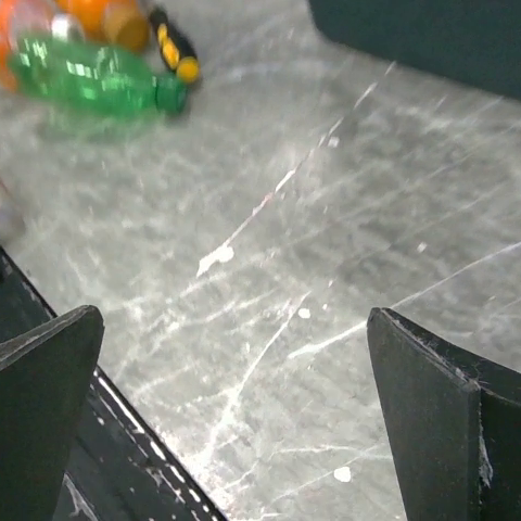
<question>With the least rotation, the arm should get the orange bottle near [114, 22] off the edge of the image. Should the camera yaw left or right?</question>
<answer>Right.</answer>
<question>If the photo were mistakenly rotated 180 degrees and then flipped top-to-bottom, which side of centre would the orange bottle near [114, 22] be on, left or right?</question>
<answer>Right.</answer>
